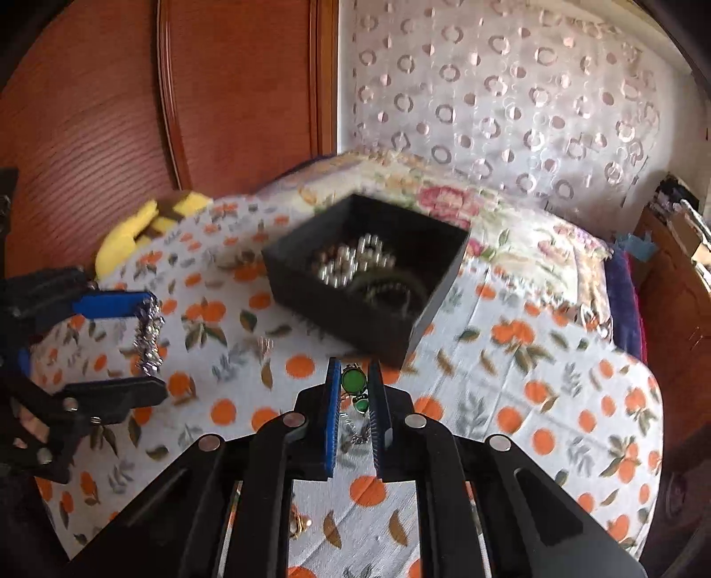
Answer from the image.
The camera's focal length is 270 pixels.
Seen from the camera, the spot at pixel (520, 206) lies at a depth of 99.3 centimeters.
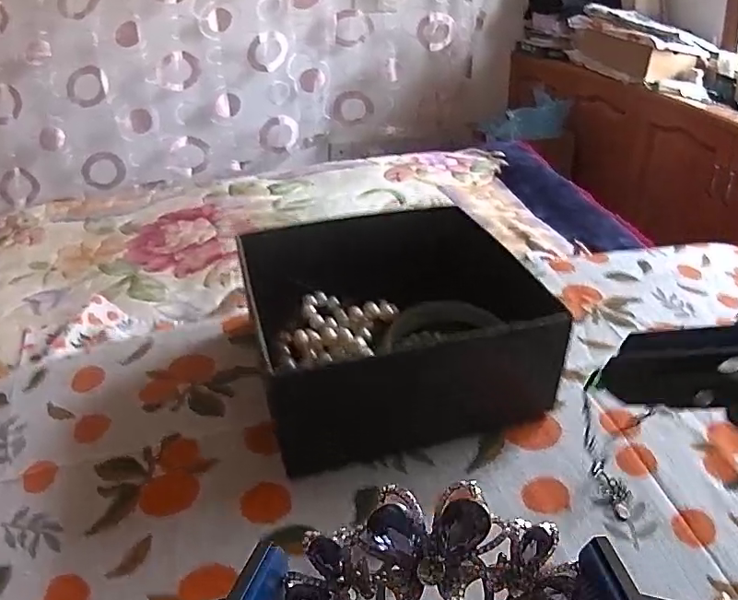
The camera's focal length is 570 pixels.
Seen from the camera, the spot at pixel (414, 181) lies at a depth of 129.6 centimeters.
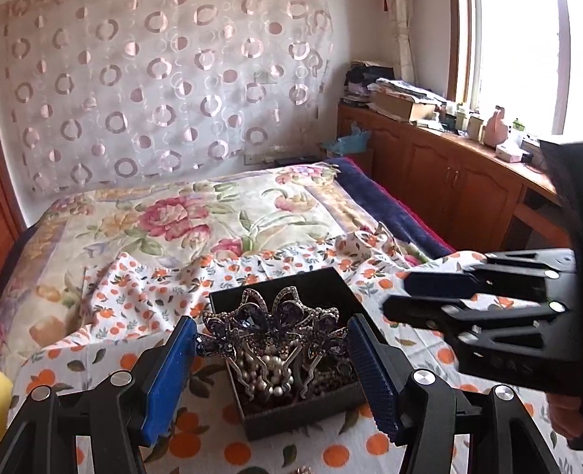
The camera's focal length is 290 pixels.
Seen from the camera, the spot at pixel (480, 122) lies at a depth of 132.4 centimeters.
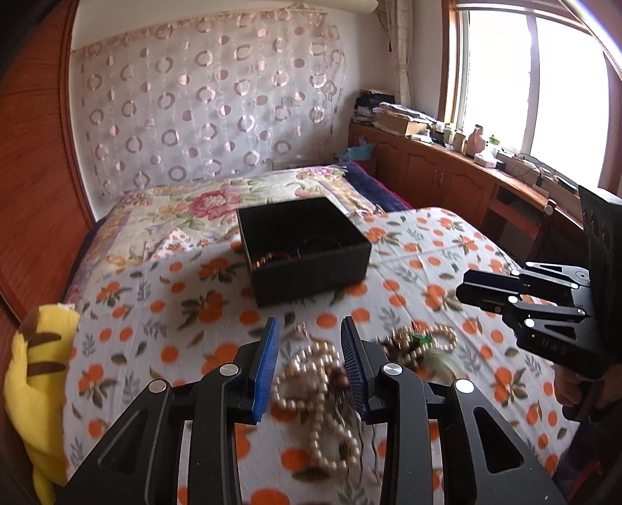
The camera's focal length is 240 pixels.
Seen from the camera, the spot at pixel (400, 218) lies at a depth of 41.0 centimeters.
